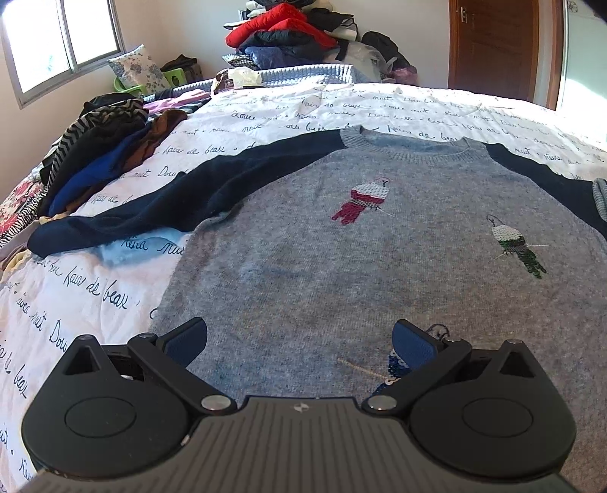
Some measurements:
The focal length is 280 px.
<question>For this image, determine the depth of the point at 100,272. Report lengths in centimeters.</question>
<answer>23.8 centimeters</answer>
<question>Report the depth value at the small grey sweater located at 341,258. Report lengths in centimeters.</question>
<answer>21.2 centimeters</answer>
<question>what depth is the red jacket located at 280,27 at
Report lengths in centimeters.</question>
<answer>130.3 centimeters</answer>
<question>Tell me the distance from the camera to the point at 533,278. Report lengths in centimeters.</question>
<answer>16.9 centimeters</answer>
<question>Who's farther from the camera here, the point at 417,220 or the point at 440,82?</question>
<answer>the point at 440,82</answer>
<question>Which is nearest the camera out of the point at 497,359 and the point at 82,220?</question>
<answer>the point at 497,359</answer>
